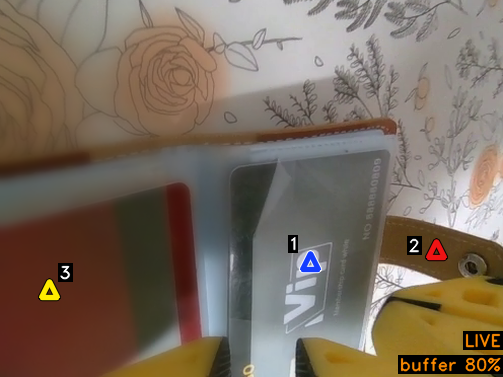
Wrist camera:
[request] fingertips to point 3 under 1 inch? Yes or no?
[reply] No
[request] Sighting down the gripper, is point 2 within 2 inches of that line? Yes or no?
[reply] No
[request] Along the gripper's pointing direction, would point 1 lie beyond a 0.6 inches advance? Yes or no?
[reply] Yes
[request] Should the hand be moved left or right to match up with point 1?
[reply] Right
